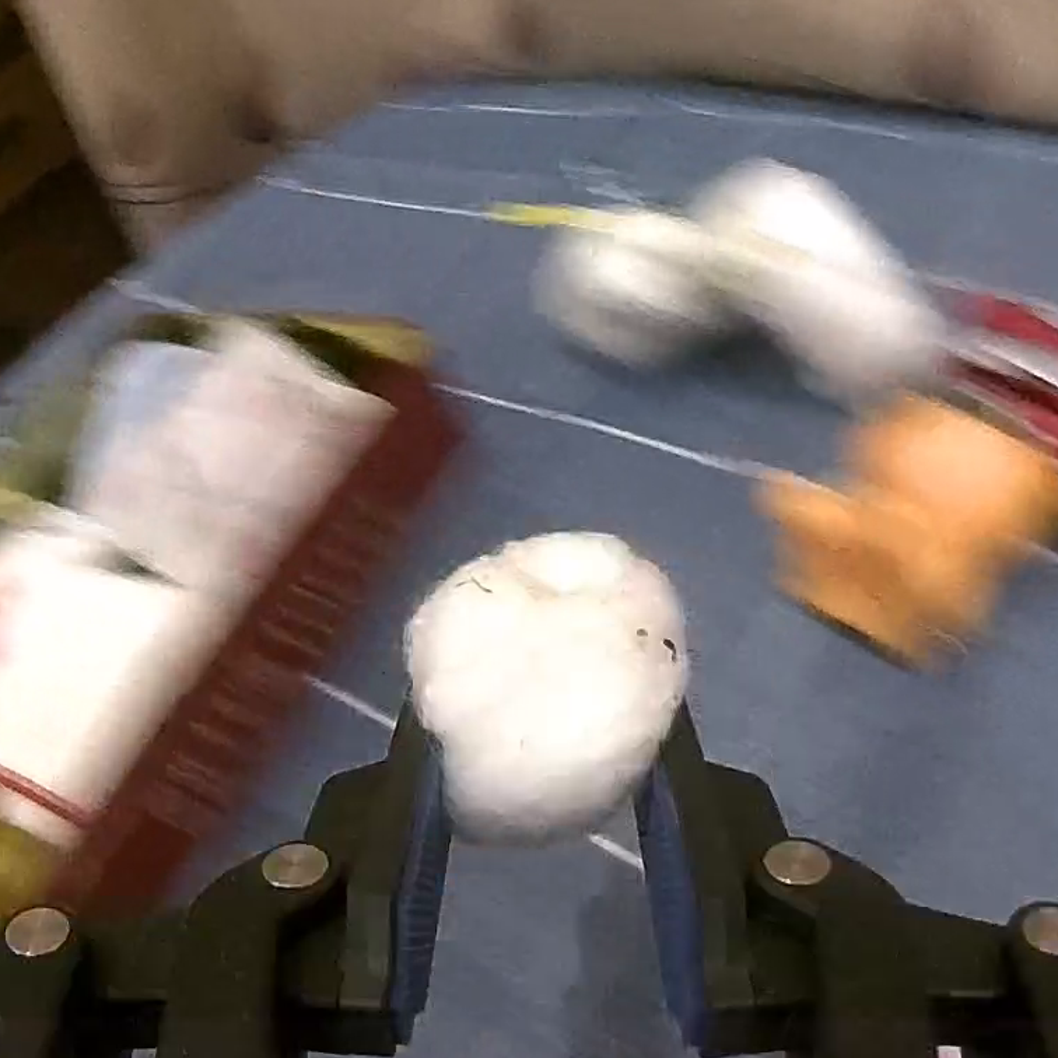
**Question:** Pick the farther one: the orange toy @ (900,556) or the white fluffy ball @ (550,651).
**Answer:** The orange toy

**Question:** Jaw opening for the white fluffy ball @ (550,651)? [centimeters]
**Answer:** 3.6 centimeters

